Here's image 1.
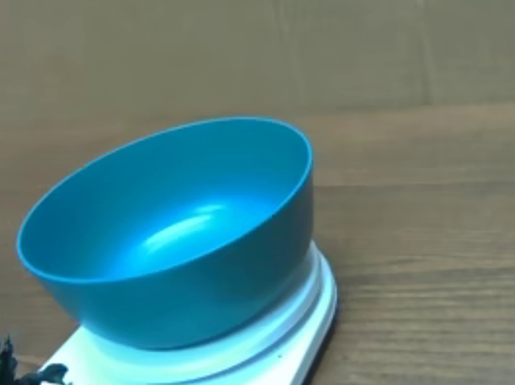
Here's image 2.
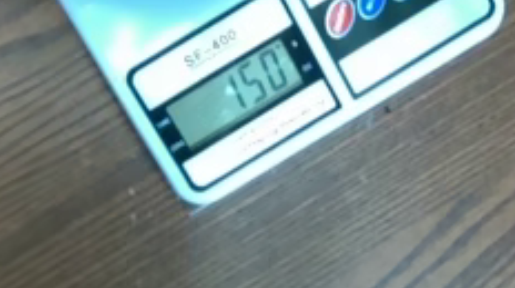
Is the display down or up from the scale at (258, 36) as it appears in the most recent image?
down
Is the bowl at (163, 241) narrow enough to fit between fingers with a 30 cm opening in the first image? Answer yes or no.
Yes.
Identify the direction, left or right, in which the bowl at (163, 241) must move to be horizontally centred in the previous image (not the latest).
right
